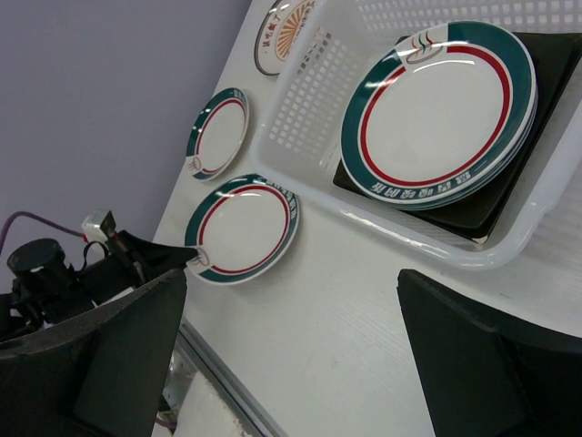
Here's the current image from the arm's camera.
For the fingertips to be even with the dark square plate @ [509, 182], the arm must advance 0.152 m.
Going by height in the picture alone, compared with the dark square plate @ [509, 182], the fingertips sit lower.
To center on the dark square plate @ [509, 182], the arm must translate right.
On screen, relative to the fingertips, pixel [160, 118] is higher.
